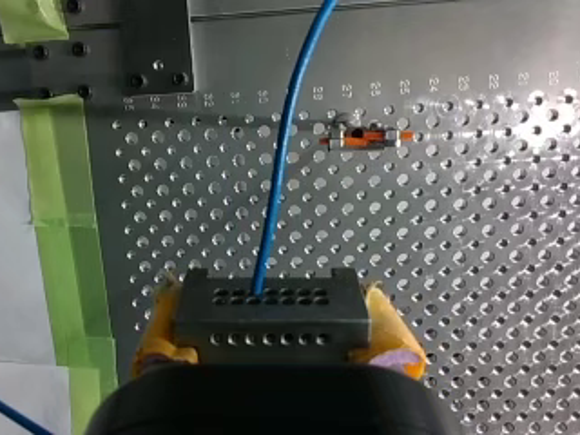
Relative to the camera, the surface at (495, 238) sits at a depth of 16.1 inches.
The z-distance from the camera to the surface at (318, 272) is 16.6 inches.
Between the surface at (461, 415) and the surface at (318, 272), the distance is 6.4 inches.
Seen from the camera, the surface at (44, 120) lies at a depth of 16.0 inches.
